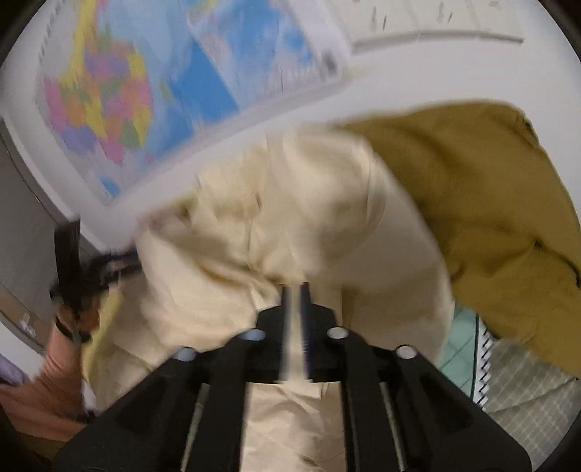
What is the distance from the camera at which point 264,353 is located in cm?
7.2

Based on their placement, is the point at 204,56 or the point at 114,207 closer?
the point at 204,56

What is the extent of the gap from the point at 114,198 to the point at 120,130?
1.068 feet

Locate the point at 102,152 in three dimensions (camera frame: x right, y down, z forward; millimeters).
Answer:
(-492, -219, 419)

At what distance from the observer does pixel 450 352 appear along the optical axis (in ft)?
0.397

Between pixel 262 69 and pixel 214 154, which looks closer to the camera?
pixel 262 69

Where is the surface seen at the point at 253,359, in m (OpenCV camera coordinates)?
(-0.012, 0.043, 0.069)

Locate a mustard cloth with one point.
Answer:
(483, 203)

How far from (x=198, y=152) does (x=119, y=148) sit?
237 millimetres

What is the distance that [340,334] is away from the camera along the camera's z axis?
77 mm

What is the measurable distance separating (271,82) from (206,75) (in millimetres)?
98

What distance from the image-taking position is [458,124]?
6.77 inches

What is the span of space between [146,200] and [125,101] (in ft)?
0.994

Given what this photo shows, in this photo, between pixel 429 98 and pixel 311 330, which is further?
pixel 429 98

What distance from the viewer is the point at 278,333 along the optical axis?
0.082 m

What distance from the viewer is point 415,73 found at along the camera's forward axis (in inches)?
7.51

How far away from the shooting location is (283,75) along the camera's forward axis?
25.2 centimetres

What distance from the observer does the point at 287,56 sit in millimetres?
228
